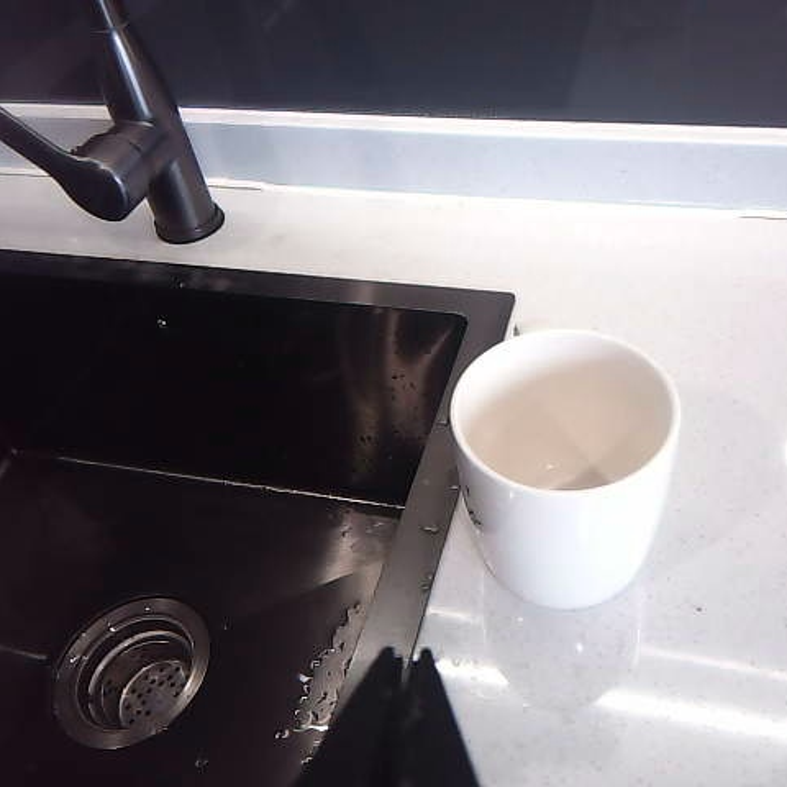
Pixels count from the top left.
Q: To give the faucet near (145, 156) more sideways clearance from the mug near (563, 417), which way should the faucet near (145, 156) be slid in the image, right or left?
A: left
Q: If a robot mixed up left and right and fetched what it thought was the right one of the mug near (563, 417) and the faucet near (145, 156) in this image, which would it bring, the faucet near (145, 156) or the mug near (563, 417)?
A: the faucet
